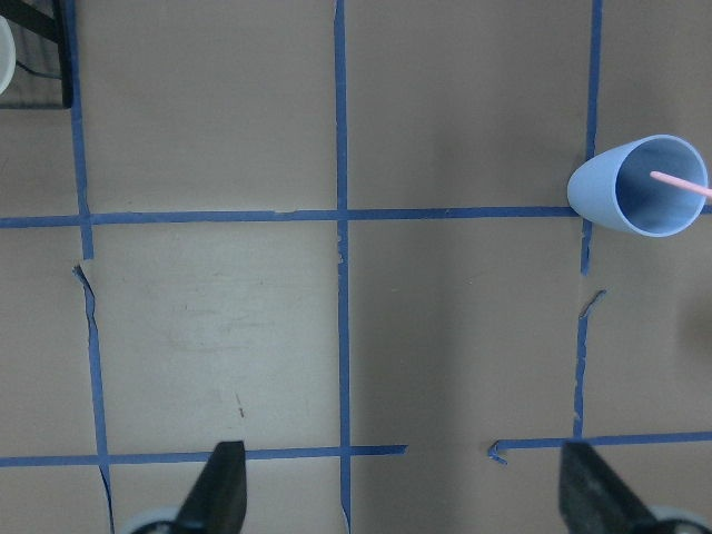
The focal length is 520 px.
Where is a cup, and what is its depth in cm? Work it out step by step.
Pixel: (653, 210)
Opposite edges: (625, 145), (654, 236)
Apparent span = sqrt((654 - 625)^2 + (236 - 145)^2) = 96 px
Physical span ≈ 7.8 cm
Depth = focal length * physical span / apparent span = 520 * 7.8 / 96 = 42.2 cm
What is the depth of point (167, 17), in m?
0.464
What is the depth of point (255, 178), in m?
0.486
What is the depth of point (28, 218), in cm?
48.0
